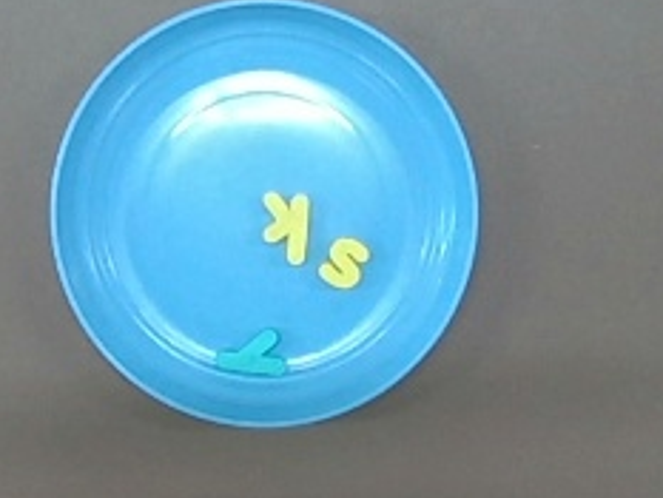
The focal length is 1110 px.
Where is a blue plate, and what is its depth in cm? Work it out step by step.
Position in the image: (268, 192)
Edge pixels: (52, 213), (476, 213)
Apparent size = 476 - 52 = 424 px
Physical size ~ 19.6 cm
Distance = focal length * physical size / apparent size = 1110 * 19.6 / 424 = 51.3 cm
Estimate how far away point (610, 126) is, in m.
0.52
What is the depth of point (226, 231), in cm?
52.6
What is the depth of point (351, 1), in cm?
51.4
